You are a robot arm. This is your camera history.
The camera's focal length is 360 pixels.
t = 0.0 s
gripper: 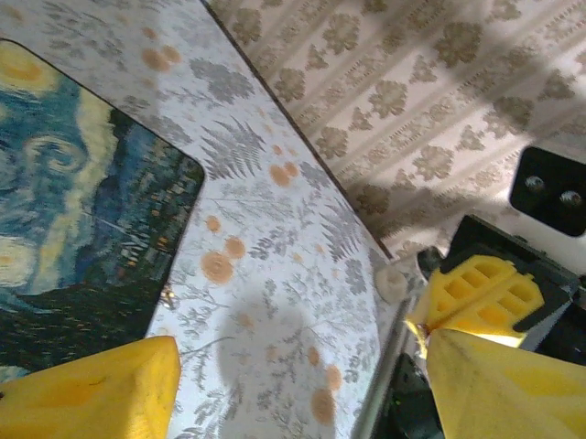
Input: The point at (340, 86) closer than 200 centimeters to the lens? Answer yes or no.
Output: yes
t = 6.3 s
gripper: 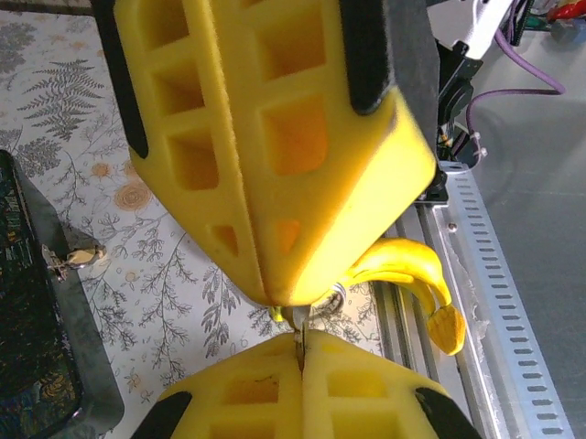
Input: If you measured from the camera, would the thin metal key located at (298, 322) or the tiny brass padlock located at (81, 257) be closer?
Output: the thin metal key
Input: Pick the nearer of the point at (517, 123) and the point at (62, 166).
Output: the point at (62, 166)
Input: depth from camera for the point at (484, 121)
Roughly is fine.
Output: about 51 centimeters
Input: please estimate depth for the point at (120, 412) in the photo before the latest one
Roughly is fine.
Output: about 7 centimeters
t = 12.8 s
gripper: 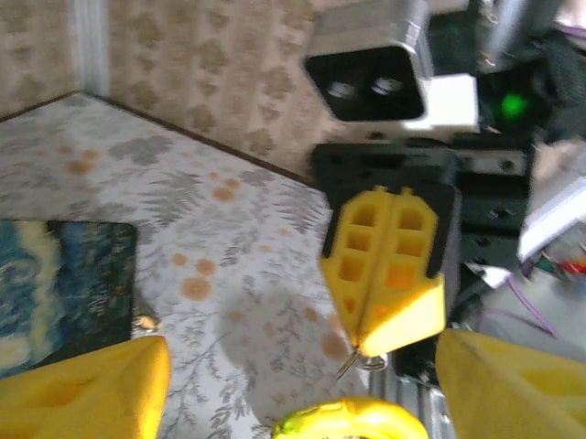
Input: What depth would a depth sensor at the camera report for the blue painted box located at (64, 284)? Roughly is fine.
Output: about 34 centimeters
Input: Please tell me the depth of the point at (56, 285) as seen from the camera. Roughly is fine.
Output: about 33 centimeters
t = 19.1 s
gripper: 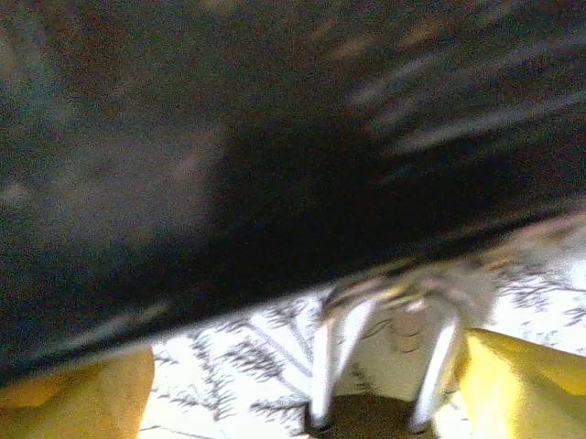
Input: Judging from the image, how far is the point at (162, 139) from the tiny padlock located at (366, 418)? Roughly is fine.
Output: about 10 centimeters
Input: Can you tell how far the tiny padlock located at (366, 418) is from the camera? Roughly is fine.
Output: about 10 centimeters
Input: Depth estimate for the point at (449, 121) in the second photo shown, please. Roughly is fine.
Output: about 37 centimeters
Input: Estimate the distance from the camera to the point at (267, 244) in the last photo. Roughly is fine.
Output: about 10 centimeters
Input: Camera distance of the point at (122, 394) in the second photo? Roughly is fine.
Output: about 29 centimeters
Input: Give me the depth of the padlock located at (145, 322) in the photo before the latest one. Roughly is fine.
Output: about 40 centimeters
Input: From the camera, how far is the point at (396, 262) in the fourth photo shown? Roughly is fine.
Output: about 10 centimeters
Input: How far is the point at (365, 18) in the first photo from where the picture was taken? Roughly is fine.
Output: about 60 centimeters
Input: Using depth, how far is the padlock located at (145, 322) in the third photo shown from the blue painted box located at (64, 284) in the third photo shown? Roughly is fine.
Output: about 10 centimeters
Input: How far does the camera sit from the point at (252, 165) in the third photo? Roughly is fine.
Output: about 75 centimeters
